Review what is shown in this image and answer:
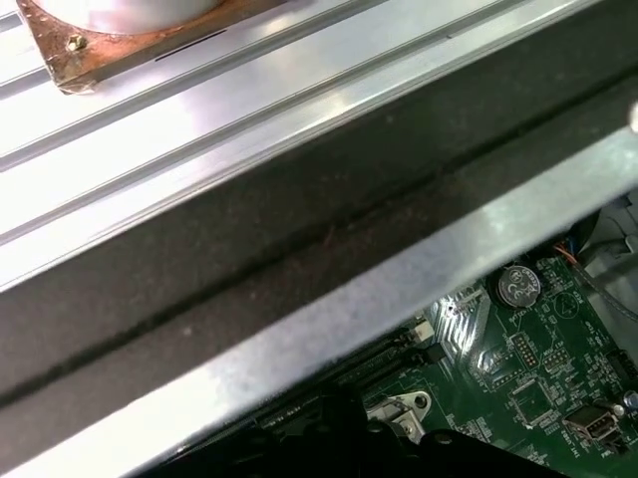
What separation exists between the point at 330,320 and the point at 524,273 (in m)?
0.18

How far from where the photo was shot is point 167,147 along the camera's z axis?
21.2cm

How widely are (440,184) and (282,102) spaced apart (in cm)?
20.0

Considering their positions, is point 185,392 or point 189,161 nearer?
point 185,392

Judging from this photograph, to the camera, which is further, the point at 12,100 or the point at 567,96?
the point at 12,100

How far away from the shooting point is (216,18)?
0.22m

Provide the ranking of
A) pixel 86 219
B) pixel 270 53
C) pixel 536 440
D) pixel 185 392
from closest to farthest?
1. pixel 185 392
2. pixel 536 440
3. pixel 86 219
4. pixel 270 53

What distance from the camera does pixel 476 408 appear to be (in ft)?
0.58

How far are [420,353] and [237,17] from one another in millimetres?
207

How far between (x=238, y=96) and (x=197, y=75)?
0.03m

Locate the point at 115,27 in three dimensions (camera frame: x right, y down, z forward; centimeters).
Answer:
(-11.0, -11.7, 21.0)

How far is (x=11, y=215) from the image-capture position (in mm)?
201

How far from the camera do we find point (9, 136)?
20.9 centimetres

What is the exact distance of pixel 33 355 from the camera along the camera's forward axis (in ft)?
0.10

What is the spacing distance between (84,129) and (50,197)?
0.04 m

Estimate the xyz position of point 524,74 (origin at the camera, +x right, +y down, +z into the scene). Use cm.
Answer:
(2.0, -1.7, 3.8)

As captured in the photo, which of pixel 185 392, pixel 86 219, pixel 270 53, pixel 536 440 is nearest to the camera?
pixel 185 392

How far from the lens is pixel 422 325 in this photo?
0.545ft

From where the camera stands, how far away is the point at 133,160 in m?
0.21

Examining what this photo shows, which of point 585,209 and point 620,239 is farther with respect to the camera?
point 620,239

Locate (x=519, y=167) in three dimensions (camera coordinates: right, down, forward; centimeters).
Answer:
(1.9, -0.7, 3.8)

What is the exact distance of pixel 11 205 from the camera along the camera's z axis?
0.20 m

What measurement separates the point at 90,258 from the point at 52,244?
0.669 ft
